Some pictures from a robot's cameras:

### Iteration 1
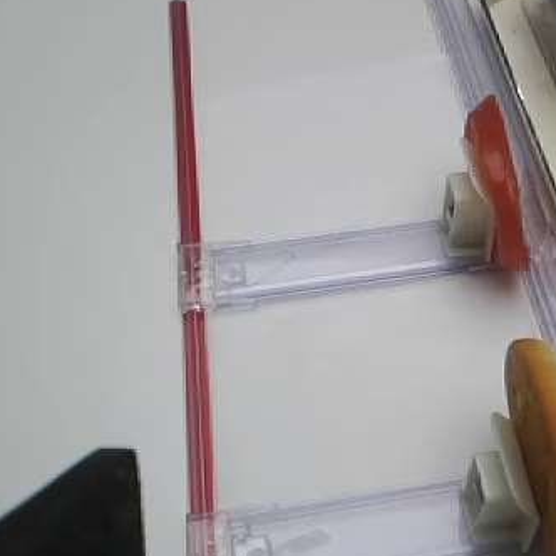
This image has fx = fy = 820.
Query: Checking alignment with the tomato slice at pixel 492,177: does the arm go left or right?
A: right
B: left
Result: A

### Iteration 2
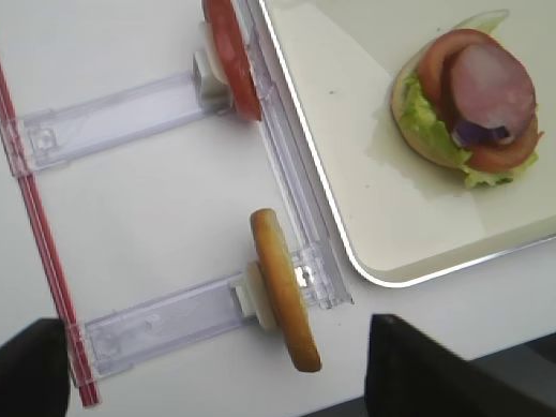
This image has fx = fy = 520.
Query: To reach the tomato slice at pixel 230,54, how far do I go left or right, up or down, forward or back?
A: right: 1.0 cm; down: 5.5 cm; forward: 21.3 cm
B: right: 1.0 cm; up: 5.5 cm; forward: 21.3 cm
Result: B
